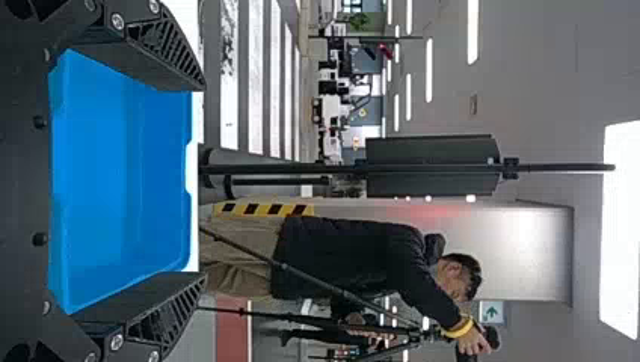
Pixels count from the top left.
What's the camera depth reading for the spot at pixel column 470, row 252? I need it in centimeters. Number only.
244
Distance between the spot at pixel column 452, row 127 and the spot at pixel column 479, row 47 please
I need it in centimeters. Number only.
136
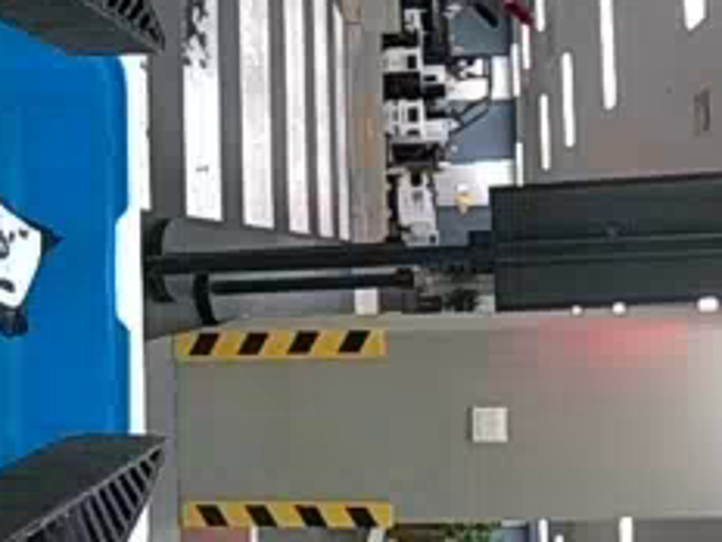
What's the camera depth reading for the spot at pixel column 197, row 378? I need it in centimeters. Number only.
259
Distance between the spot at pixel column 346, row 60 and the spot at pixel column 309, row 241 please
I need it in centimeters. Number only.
253
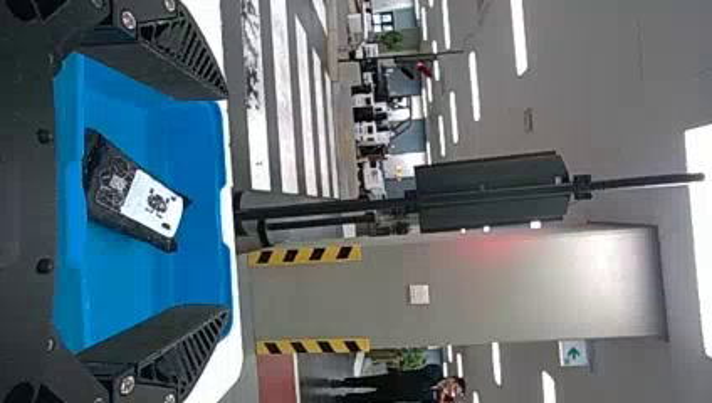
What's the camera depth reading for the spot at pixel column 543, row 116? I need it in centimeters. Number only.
398
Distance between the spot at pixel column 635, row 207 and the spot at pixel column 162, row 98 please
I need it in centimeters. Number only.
299
